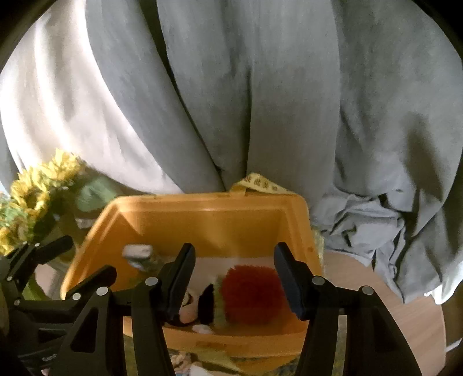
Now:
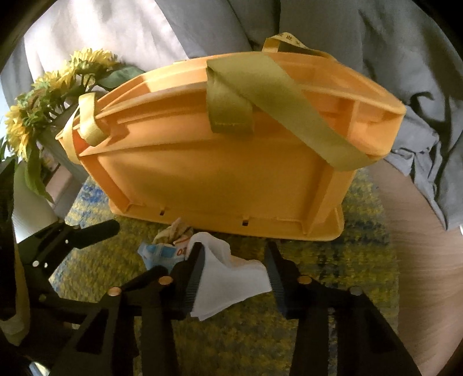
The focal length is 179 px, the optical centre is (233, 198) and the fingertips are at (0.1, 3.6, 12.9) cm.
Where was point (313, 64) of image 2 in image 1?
[280, 205]
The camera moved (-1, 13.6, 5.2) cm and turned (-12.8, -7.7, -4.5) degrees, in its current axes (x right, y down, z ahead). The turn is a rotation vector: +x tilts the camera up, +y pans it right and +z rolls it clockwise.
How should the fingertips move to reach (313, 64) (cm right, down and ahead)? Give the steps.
Same point in image 1: (280, 205)
Lens distortion: too large to triangulate
Depth ≈ 16.1 cm
Right of the camera ≈ 10.1 cm
Down from the camera ≈ -17.0 cm
From the fingertips = (right, down, depth) - fingertips = (10.1, -17.0, 16.1) - (0.1, 3.6, 12.9) = (10.0, -20.6, 3.2) cm
Would the fingertips close on that exact spot? no
